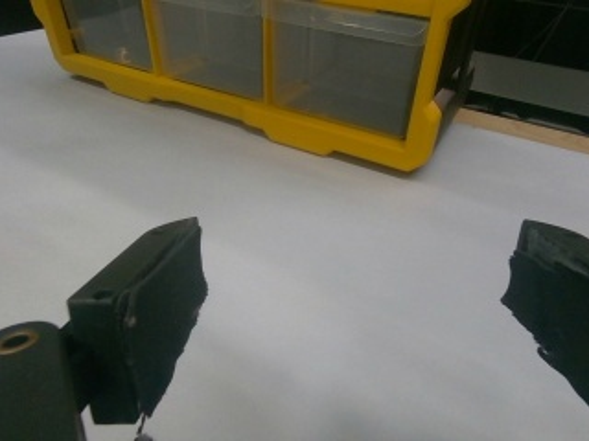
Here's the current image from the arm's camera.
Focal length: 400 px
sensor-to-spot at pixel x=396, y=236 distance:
239 millimetres
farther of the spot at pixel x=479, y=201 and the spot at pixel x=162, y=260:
the spot at pixel x=479, y=201
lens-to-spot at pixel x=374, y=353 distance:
175 millimetres
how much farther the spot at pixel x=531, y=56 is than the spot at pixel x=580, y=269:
1315 millimetres
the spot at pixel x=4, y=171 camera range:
285 millimetres
